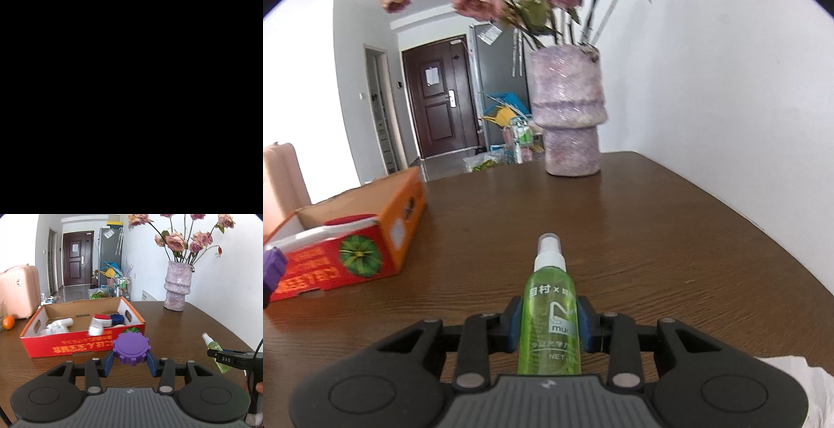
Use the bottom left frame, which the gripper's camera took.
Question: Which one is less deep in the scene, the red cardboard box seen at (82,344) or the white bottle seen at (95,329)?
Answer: The white bottle

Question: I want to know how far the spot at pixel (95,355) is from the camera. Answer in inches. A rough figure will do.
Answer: 12 in

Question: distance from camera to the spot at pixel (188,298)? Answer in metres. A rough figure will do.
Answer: 0.76 m

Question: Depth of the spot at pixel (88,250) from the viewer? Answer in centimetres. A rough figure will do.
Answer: 378 cm

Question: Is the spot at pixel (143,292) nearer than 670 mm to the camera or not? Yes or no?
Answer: No

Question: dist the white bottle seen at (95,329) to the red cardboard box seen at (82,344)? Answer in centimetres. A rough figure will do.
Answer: 9 cm

